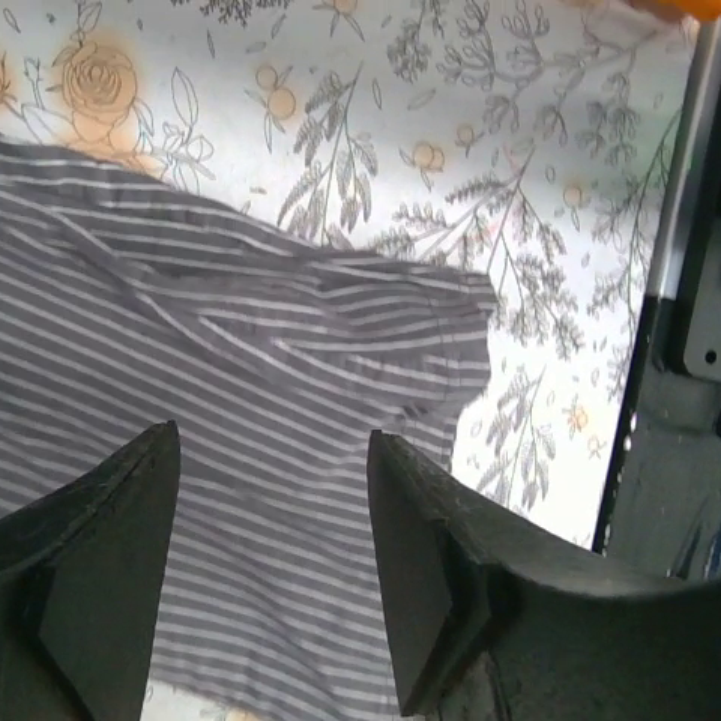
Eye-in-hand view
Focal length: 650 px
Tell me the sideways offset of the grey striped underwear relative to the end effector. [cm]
8.1 cm left
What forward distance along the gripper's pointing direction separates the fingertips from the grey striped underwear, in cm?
8.4 cm
